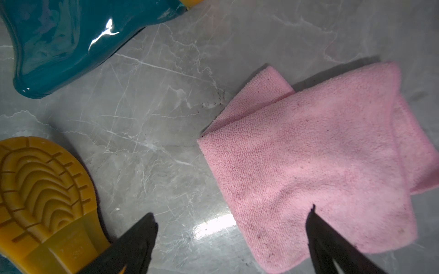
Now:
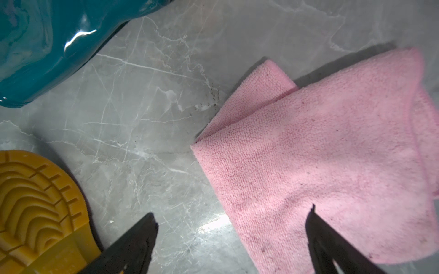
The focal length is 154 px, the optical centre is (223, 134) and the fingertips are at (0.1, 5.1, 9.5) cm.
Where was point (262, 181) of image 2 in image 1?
[260, 173]
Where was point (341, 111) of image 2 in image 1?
[331, 113]
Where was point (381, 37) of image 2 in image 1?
[367, 51]
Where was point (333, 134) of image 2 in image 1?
[324, 134]
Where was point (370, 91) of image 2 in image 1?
[356, 97]
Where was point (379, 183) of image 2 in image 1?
[363, 178]
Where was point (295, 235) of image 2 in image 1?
[289, 224]
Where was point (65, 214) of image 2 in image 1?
[77, 199]
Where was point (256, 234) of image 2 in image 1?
[253, 222]
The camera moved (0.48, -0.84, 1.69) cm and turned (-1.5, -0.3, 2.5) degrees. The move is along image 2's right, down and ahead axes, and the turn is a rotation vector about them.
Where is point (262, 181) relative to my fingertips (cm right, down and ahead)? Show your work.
Match in image 1: (260, 173)
Lens distortion: small
With the camera's turn undone = (260, 173) rotated by (1.5, 0.3, -2.5) degrees = (262, 167)
Shift in y = 167 - 181 = -14 px
Pixels from centre = 167 - 134 = 33 px
Depth = (focal length · move down - pixels from centre · move ahead) / shift = (154 · (-0.84) - 33 · 1.69) / (-14) = (-129.36 - 55.77) / (-14) = -185.13 / (-14) = 13.2 cm
Right of the camera ≈ 3.4 cm
Down from the camera ≈ 3.7 cm
From the fingertips = (right, down, depth) - fingertips = (3.4, 3.7, 13.2) - (0.1, 5.1, 9.5) = (3.3, -1.4, 3.7) cm
Is that point where the fingertips would close? no
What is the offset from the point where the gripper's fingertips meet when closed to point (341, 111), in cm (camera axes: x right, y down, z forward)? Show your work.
Match in image 1: (331, 113)
Lens distortion: small
With the camera's turn undone = (331, 113) rotated by (1.5, 0.3, -2.5) degrees = (332, 104)
Shift in x = 332 - 341 = -9 px, too small to triangulate
Depth by eye ≈ 12.2 cm
Right of the camera = (x - centre x) · depth / focal length = (341 - 223) · 12.2 / 154 = 9.3 cm
Down from the camera = (y - centre y) · depth / focal length = (111 - 134) · 12.2 / 154 = -1.8 cm
From the fingertips = (right, down, depth) - fingertips = (9.3, -1.8, 12.2) - (0.1, 5.1, 9.5) = (9.2, -6.9, 2.7) cm
Is that point where the fingertips would close? no
